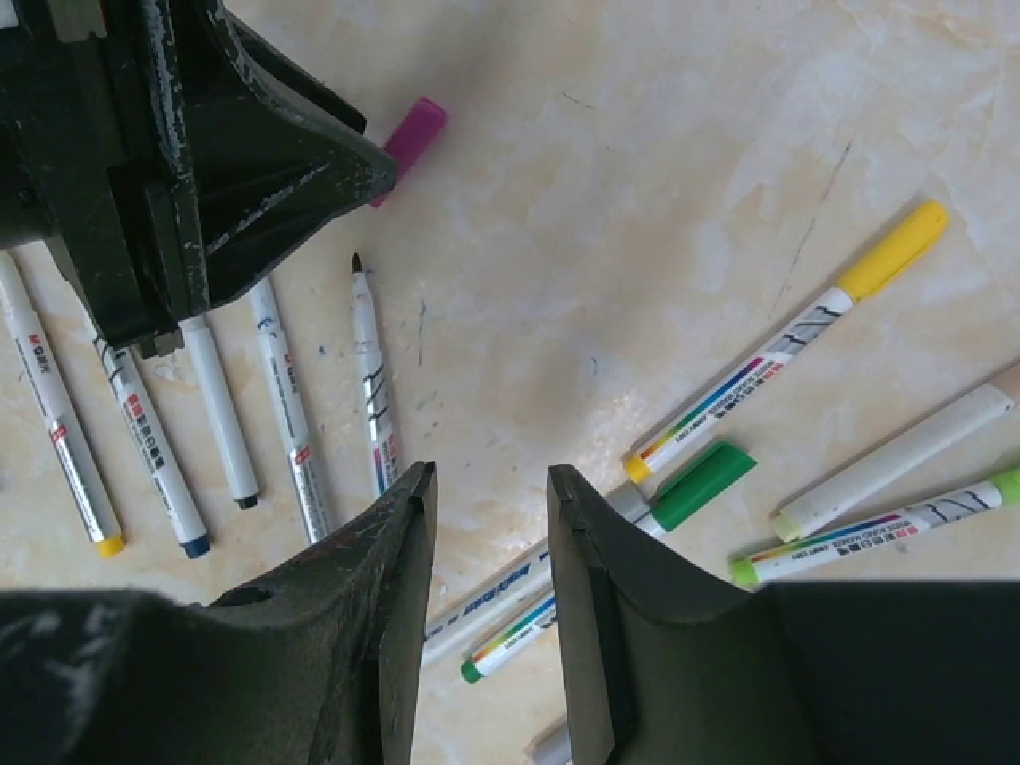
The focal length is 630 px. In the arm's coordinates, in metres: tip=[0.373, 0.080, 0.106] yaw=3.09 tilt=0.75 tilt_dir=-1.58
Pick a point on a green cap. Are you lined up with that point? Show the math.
Green cap: at (721, 466)
Spot straight below the gripper: (505, 412)
Offset right in the picture ≈ 0.080 m
Offset up in the picture ≈ -0.017 m
Picture right, in the arm's axes = (cos(yaw), sin(yaw)) = (cos(3.09), sin(3.09)) = (-0.999, 0.052)
Picture up, in the arm's axes = (-sin(yaw), cos(yaw)) = (-0.052, -0.999)
Move = offset right × picture right + offset up × picture up = 0.080 × (-0.999, 0.052) + (-0.017) × (-0.052, -0.999) = (-0.079, 0.021) m
New position = tip + move = (0.373, 0.080) + (-0.079, 0.021) = (0.294, 0.101) m
Distance to move = √((-0.079)² + 0.021²) = 0.082 m
Lined up (within 0.02 m)? 0.082 ≥ 0.02, so no
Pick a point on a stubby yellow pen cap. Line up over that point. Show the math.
Stubby yellow pen cap: at (918, 231)
Spot straight below the gripper: (505, 412)
Offset right in the picture ≈ 0.143 m
Offset up in the picture ≈ 0.068 m
Picture right, in the arm's axes = (cos(yaw), sin(yaw)) = (cos(3.09), sin(3.09)) = (-0.999, 0.052)
Picture up, in the arm's axes = (-sin(yaw), cos(yaw)) = (-0.052, -0.999)
Move = offset right × picture right + offset up × picture up = 0.143 × (-0.999, 0.052) + 0.068 × (-0.052, -0.999) = (-0.146, -0.060) m
New position = tip + move = (0.373, 0.080) + (-0.146, -0.060) = (0.227, 0.020) m
Distance to move = √((-0.146)² + (-0.060)²) = 0.158 m
Lined up before moving (within 0.02 m)? 0.158 ≥ 0.02, so no
